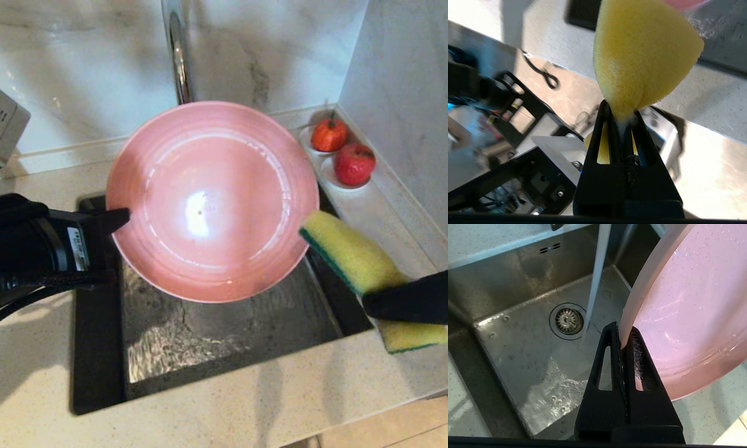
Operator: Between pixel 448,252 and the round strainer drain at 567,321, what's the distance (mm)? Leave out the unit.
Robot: 295
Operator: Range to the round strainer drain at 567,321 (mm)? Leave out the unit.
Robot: 567
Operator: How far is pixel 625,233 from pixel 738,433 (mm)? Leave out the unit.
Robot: 1422
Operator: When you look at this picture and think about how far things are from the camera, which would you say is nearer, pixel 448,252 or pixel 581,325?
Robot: pixel 448,252
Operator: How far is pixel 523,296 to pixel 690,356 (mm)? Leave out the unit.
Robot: 460
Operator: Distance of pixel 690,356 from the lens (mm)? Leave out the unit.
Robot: 192
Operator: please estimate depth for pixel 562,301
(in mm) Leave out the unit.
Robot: 584
